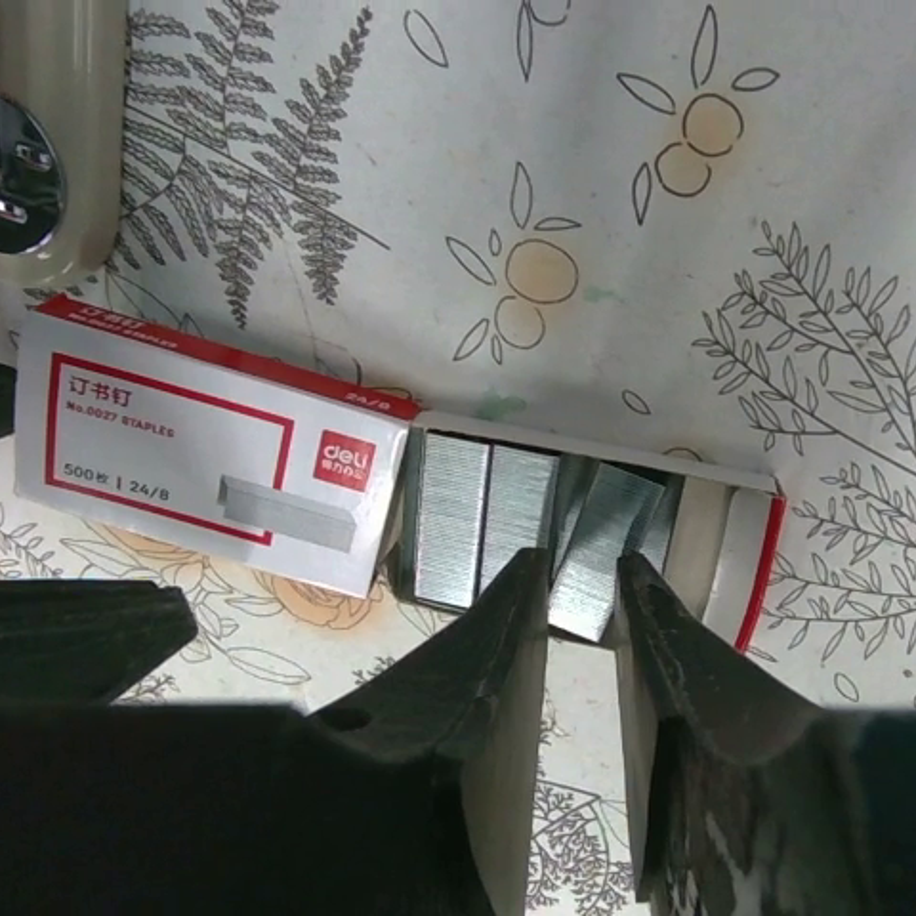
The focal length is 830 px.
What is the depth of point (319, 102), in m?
0.138
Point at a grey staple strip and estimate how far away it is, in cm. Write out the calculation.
Position in the image: (258, 506)
Edge pixels: (219, 494), (353, 533)
Span in pixels = sqrt((353 - 219)^2 + (533 - 494)^2) = 140 px
True span ≈ 2.5 cm
Distance from the camera = focal length * true span / span in pixels = 830 * 2.5 / 140 = 14.8 cm
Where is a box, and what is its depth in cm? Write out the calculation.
Position in the image: (197, 443)
Edge pixels: (18, 390), (389, 501)
Span in pixels = sqrt((389 - 18)^2 + (501 - 390)^2) = 387 px
True span ≈ 6.8 cm
Distance from the camera = focal length * true span / span in pixels = 830 * 6.8 / 387 = 14.6 cm
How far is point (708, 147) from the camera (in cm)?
13.1
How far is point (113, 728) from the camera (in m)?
0.034
